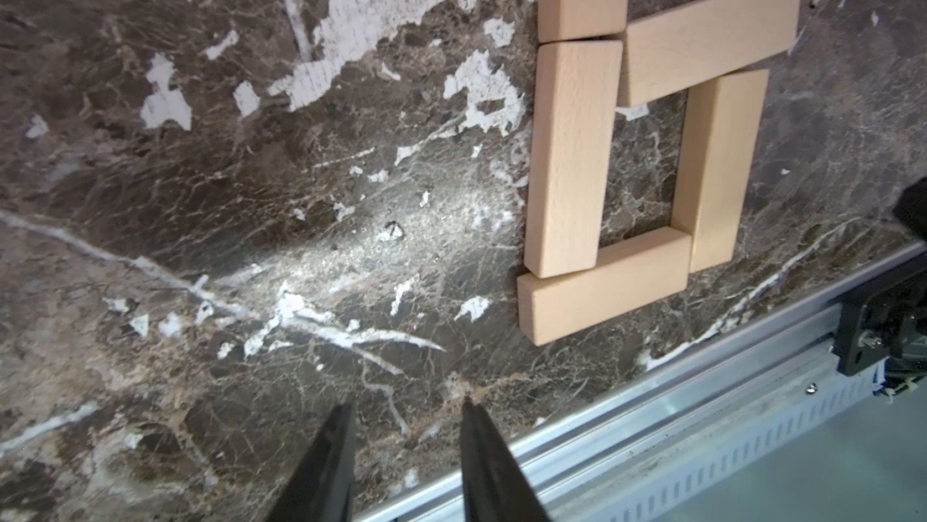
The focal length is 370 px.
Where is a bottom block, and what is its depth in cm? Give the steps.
Pixel: (640, 273)
Endpoints: (519, 314), (690, 256)
Span in pixels = √((690 - 519)² + (314 - 256)²) = 181 px
Actual span ≈ 9.2 cm
Depth = focal length · actual span / span in pixels = 370 · 9.2 / 181 = 18.8 cm
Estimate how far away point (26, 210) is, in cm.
11.6
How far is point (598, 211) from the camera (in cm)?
16.2
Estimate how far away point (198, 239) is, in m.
0.133
